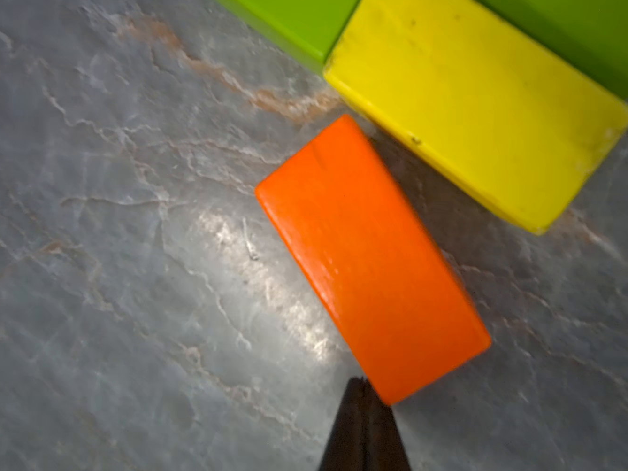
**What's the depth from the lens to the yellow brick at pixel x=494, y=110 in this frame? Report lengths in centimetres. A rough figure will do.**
7 cm

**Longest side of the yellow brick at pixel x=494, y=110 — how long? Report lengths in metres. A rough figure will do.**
0.06 m

